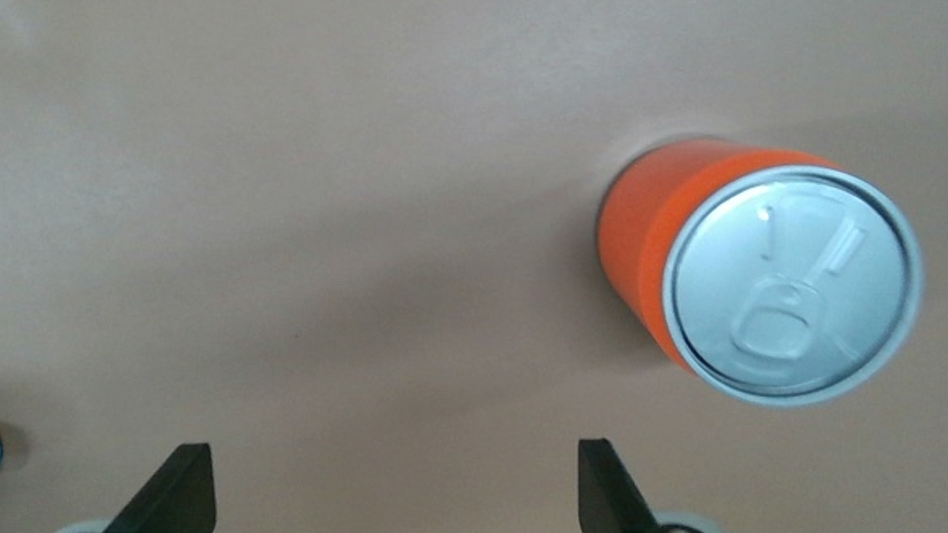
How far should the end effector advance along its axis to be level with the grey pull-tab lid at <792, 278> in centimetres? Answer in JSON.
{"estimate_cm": 24.7}
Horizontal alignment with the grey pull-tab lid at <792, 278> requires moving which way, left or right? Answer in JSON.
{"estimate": "right"}
